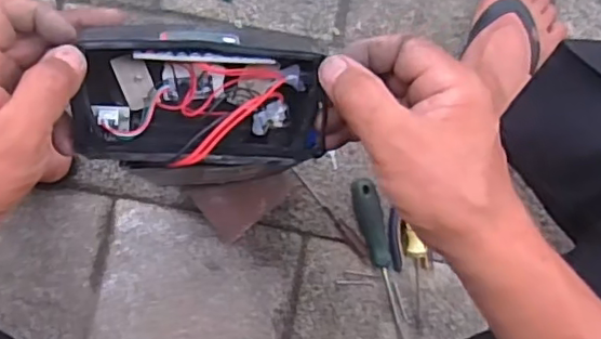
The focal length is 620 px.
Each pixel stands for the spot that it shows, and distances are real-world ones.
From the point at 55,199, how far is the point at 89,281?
0.113 meters

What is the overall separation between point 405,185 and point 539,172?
0.301 meters

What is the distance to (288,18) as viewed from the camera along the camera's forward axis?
83.6 centimetres

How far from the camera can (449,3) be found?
0.865 m

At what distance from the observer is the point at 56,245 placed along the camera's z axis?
0.776 metres

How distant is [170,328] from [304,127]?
0.473m

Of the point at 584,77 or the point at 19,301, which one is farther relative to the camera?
the point at 19,301

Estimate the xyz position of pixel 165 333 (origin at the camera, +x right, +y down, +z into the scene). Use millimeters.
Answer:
(-174, 206, 792)

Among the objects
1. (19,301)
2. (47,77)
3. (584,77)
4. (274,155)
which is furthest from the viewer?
(19,301)

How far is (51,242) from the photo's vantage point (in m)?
0.776

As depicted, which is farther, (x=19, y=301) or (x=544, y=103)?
(x=19, y=301)

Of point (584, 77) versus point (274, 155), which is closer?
point (274, 155)

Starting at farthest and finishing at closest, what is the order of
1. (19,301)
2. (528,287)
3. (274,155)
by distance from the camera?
(19,301)
(274,155)
(528,287)

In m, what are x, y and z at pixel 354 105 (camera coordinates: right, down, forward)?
(0.027, -0.036, 0.353)

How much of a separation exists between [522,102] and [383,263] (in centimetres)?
27.2

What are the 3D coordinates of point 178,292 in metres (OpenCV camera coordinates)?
(-0.159, 0.156, 0.798)

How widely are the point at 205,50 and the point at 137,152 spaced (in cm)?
8.2

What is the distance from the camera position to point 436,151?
350 mm

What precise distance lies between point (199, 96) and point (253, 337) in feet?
1.583

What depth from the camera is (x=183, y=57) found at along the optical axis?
0.371m

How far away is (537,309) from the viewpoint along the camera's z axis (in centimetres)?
35.2

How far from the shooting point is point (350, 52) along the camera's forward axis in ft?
1.256

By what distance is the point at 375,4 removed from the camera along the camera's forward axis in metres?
0.852
